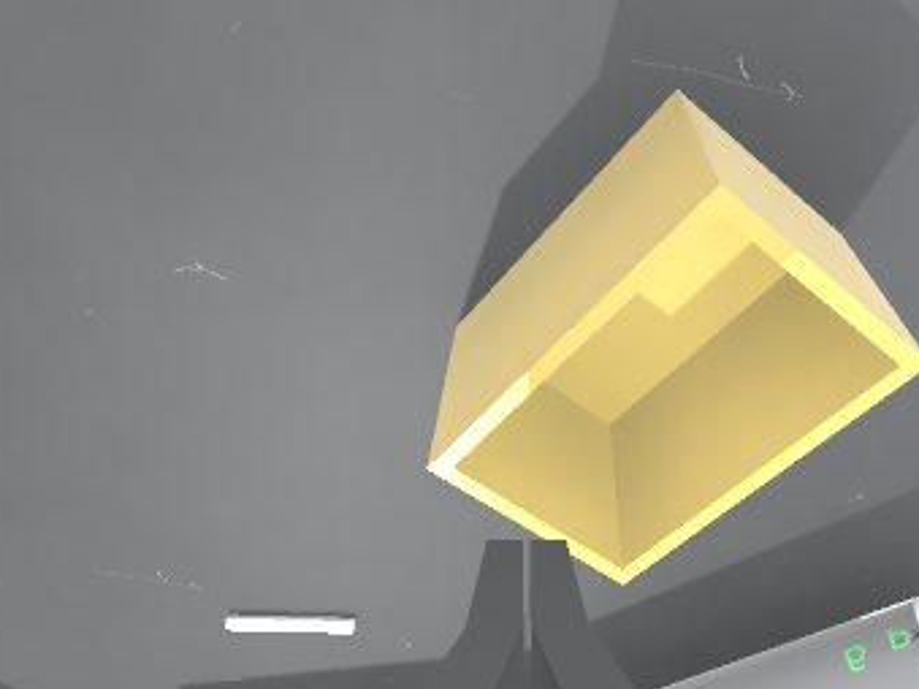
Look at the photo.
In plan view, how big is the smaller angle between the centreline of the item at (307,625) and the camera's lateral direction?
3 degrees
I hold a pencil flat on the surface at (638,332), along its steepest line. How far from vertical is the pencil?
90 degrees
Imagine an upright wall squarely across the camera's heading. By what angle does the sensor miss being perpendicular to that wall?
36 degrees
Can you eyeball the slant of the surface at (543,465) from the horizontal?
90 degrees
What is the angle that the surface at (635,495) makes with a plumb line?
0 degrees
